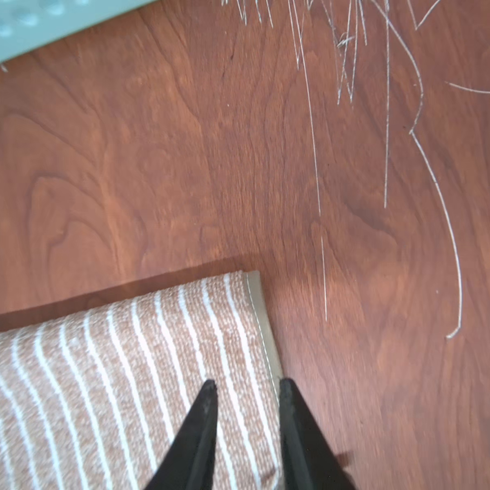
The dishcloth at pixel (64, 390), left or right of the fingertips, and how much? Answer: My estimate is 4.4 inches to the left.
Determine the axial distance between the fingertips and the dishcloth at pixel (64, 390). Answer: Approximately 1.7 inches.
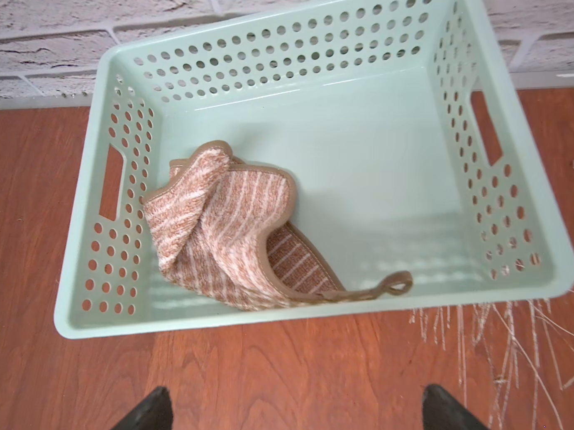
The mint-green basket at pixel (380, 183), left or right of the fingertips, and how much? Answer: My estimate is 3.0 inches to the right.
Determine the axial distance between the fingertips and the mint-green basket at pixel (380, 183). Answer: Approximately 8.4 inches.
